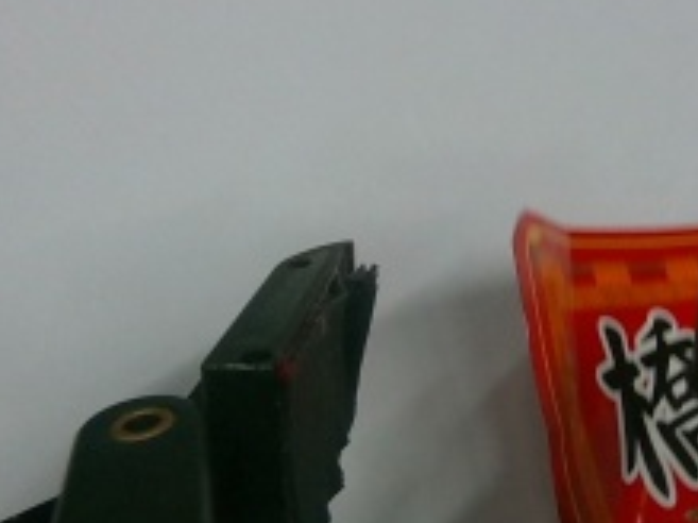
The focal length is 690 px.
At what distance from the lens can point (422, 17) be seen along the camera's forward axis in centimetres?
19.4

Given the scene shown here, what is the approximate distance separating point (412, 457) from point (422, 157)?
0.07 metres

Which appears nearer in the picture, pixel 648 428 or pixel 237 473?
pixel 237 473

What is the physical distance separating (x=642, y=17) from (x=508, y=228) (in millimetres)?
98

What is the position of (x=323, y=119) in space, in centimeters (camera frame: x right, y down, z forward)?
(-0.5, -3.4, 16.9)

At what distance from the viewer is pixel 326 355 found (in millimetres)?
83

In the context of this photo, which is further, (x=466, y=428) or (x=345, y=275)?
(x=466, y=428)

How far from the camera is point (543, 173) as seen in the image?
16.1 cm

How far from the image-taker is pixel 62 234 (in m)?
0.15

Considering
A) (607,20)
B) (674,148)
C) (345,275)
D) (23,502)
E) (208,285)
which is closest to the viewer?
(345,275)

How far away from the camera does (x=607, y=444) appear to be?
10.8cm

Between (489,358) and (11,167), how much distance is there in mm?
106

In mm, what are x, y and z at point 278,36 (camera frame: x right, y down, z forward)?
(-17, -58, 186)

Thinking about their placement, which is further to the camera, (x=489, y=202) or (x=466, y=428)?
(x=489, y=202)

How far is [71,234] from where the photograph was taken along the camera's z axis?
0.15m

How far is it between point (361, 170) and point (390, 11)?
61mm

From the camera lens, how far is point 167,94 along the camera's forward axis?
171 millimetres

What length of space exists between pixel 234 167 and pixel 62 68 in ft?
0.17

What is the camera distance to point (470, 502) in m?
0.12

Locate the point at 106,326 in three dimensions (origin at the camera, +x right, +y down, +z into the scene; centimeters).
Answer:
(-4.3, 1.2, 13.5)

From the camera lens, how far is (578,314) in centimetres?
12.0

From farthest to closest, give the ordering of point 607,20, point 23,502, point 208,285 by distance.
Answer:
point 607,20 > point 208,285 > point 23,502

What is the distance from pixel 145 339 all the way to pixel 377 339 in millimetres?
42
